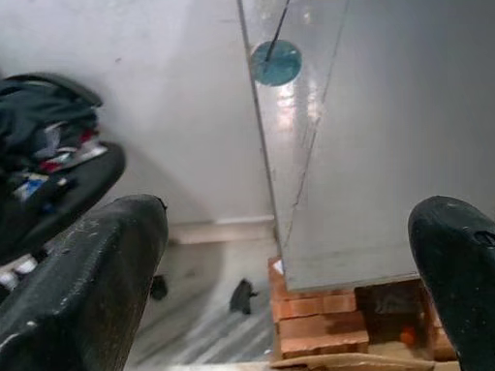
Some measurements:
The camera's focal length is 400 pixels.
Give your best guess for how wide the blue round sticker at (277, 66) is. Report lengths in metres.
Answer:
I'd put it at 0.075 m.
